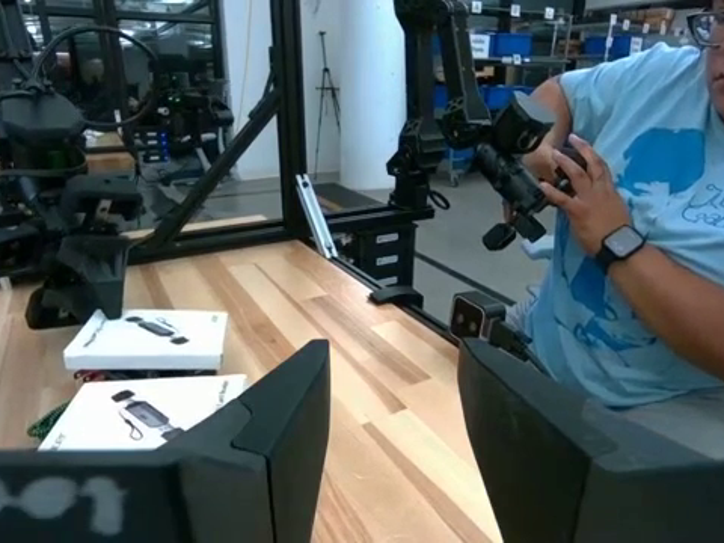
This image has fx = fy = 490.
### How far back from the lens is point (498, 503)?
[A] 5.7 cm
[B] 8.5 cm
B

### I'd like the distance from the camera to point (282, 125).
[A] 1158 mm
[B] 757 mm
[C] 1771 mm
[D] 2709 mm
B

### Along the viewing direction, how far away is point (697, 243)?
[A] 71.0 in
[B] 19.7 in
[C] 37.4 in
B

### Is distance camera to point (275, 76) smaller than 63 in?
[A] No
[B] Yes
B

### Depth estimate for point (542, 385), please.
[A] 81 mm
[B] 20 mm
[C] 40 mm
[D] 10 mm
A

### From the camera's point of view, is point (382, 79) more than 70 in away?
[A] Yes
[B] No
A

